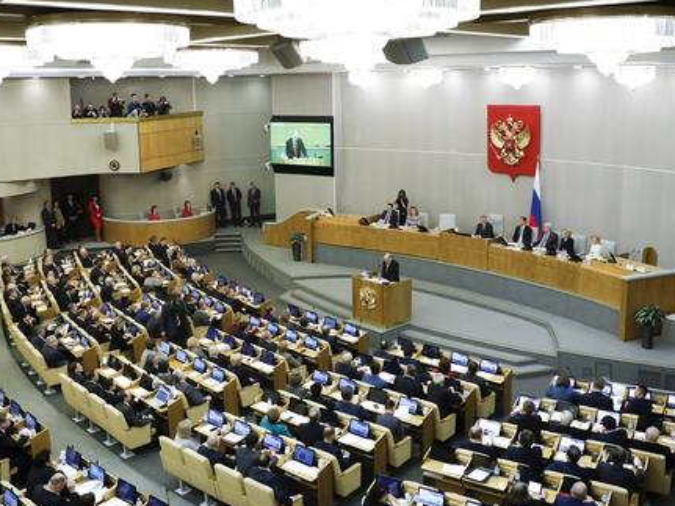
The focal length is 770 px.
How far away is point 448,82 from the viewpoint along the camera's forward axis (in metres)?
20.0

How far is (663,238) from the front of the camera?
1586 cm

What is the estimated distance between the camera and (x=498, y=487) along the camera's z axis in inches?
353

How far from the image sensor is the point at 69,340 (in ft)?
47.2

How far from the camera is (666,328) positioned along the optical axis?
46.6 feet

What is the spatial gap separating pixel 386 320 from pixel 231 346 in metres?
3.36

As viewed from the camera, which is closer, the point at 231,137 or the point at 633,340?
the point at 633,340

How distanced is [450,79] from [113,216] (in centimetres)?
1227

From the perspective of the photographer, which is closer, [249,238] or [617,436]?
[617,436]

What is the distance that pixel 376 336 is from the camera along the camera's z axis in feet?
51.5

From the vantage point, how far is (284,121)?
77.1 feet

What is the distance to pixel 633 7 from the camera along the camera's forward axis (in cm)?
862

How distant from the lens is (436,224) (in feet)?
68.8

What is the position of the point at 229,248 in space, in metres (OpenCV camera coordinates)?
(-3.57, -0.16, 25.45)

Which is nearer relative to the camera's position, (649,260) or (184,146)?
(649,260)

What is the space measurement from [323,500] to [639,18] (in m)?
6.61

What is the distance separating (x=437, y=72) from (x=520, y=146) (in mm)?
2778

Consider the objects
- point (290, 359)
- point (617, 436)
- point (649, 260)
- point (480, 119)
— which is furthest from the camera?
point (480, 119)

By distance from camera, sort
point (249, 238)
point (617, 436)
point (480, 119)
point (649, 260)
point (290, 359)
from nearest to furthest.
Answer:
point (617, 436), point (290, 359), point (649, 260), point (480, 119), point (249, 238)

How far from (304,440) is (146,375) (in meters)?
3.51

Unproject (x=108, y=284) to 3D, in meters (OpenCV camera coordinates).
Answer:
(-5.27, 0.72, 17.80)

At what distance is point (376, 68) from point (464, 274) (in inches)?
241

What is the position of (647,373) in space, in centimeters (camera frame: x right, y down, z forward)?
(544, 211, 1329)
